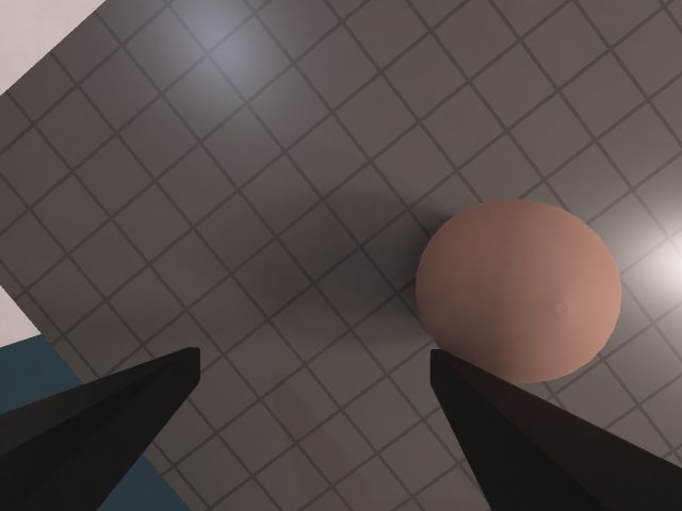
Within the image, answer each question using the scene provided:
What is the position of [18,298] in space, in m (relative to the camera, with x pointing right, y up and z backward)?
(-0.170, -0.023, -0.178)

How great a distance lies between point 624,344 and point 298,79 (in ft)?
0.690

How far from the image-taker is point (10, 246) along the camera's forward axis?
17.7 cm

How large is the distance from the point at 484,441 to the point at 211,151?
16.5 centimetres

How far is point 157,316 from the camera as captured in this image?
0.581 ft

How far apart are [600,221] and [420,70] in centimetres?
11.6

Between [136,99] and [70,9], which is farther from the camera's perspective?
[70,9]

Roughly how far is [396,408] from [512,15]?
20.2 cm

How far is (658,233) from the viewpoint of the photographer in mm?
167

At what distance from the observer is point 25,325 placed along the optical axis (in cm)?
101.1

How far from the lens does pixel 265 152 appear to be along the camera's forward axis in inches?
6.68

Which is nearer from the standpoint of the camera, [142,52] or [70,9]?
[142,52]

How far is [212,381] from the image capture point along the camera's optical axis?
17.9cm

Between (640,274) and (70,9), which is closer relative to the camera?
(640,274)

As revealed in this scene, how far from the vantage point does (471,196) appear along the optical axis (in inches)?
6.63

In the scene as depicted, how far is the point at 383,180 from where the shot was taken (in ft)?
0.554

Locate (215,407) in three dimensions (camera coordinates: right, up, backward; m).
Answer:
(-0.066, -0.080, -0.180)
